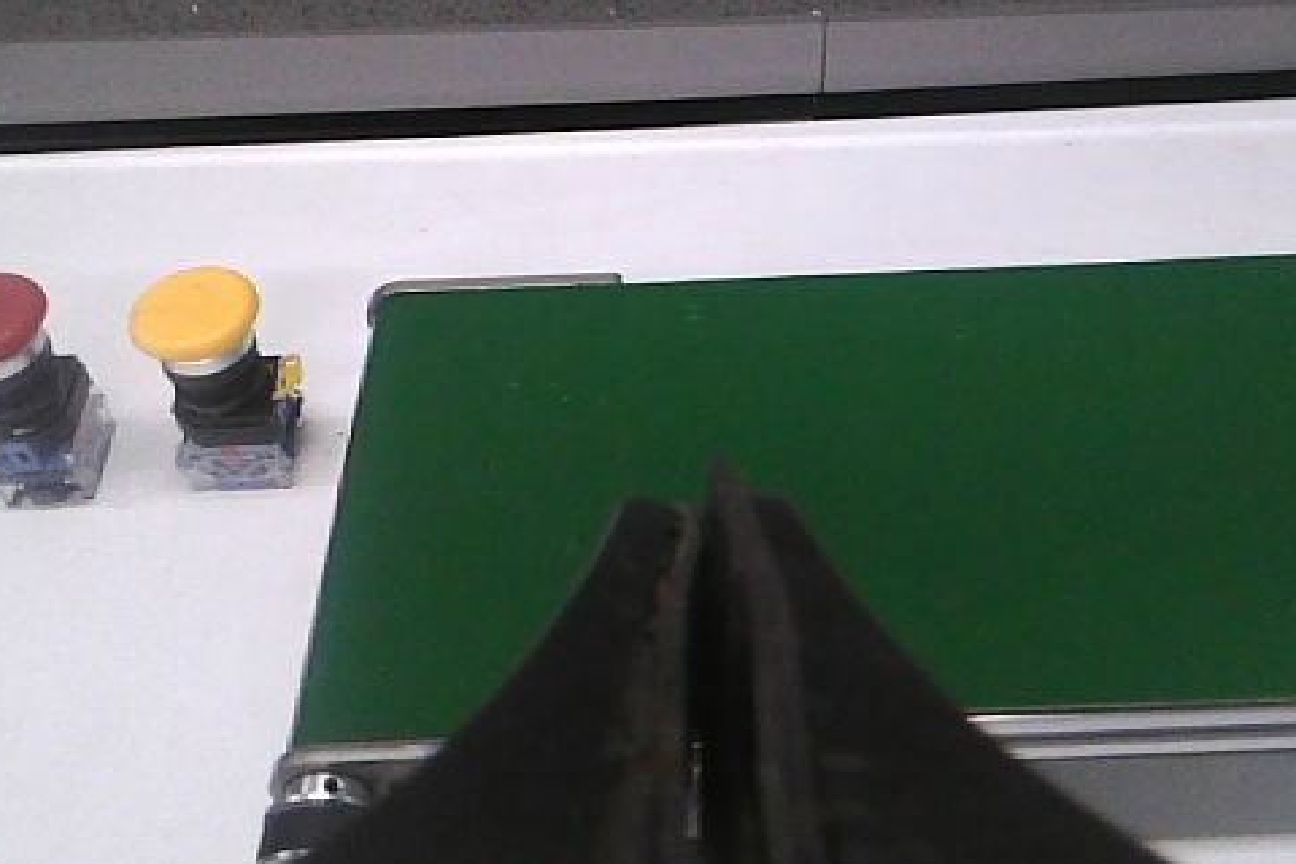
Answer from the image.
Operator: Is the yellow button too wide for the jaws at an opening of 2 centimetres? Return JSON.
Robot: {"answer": true}
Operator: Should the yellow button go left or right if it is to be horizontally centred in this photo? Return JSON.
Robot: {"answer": "right"}
